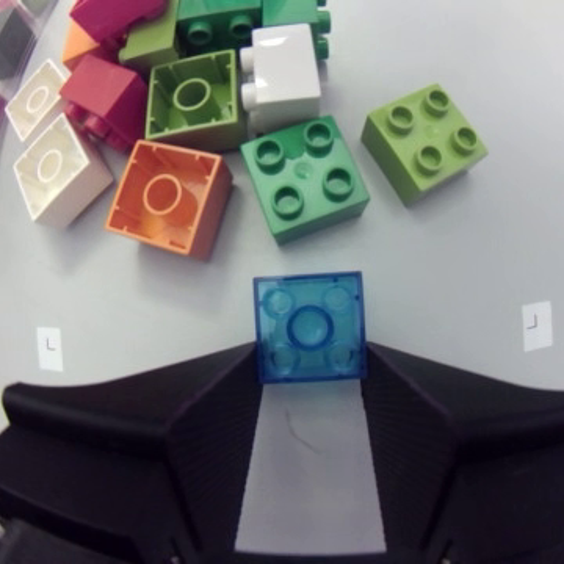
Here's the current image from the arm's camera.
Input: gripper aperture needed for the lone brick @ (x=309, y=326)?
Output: approx. 3.1 cm
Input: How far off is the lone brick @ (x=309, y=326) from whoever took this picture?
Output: approx. 9.9 cm
